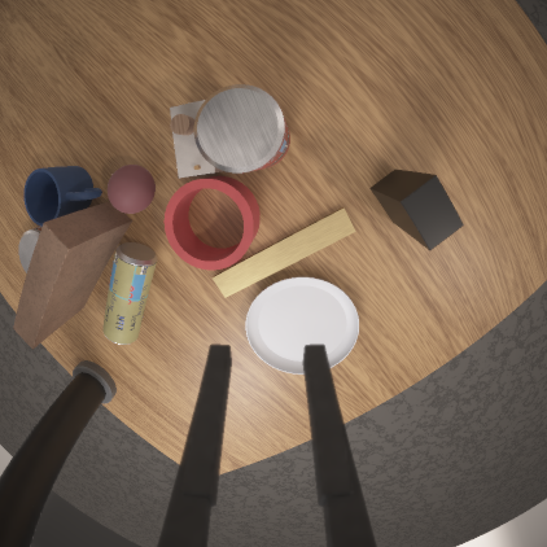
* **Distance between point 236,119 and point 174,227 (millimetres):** 150 millimetres
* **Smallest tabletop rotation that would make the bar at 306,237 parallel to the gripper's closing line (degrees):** 30 deg
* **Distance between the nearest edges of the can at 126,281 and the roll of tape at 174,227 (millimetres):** 41 millimetres
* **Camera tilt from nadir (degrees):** 22 deg
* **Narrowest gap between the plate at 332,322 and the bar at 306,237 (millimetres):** 11 millimetres
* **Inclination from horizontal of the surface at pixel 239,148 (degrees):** 0 deg
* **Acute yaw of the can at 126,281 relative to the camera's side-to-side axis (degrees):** 66 deg
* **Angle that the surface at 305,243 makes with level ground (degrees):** 0 deg
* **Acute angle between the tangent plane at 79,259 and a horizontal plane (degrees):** 90 deg
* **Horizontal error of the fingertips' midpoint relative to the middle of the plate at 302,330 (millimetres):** 150 millimetres
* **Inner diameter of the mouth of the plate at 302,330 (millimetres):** 140 millimetres
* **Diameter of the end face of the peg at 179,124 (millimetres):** 20 millimetres
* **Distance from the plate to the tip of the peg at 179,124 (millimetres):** 19 millimetres
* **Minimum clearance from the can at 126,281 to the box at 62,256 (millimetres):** 11 millimetres
